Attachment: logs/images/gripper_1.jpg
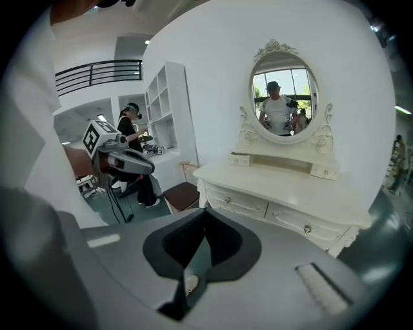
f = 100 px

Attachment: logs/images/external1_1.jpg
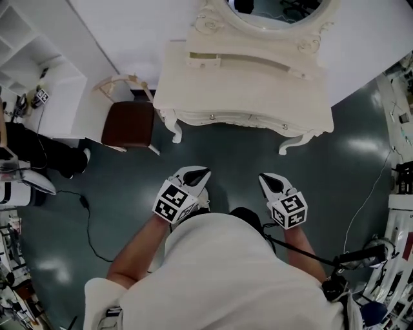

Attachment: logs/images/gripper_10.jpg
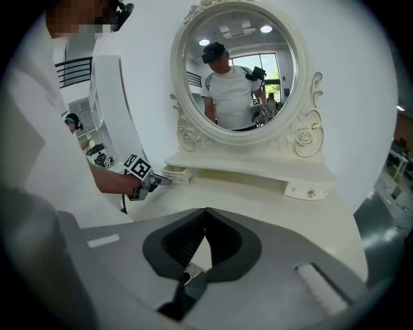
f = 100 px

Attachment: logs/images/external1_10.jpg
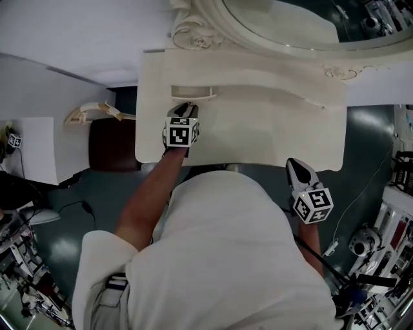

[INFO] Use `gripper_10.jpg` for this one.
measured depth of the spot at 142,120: 72 cm
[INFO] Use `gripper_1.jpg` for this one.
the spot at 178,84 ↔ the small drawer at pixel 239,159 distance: 112 cm
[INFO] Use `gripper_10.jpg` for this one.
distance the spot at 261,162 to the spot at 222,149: 18 cm
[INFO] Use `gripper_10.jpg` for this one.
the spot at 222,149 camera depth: 45 cm
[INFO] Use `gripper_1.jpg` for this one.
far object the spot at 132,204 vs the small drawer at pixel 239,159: The spot at 132,204
